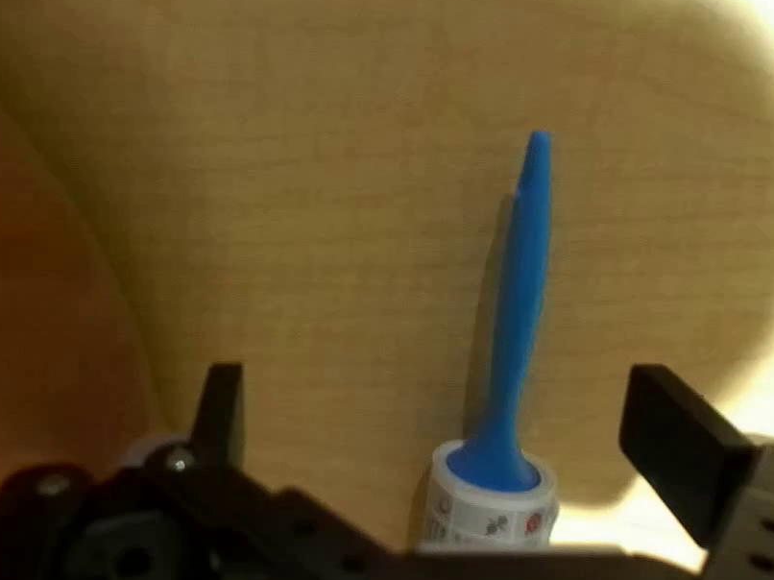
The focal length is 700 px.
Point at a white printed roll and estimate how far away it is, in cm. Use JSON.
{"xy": [479, 520], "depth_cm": 18.1}
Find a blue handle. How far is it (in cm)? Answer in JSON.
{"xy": [488, 463], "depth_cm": 18.9}
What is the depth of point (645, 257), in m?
0.193
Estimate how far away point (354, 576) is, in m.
0.082
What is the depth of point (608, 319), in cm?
19.7
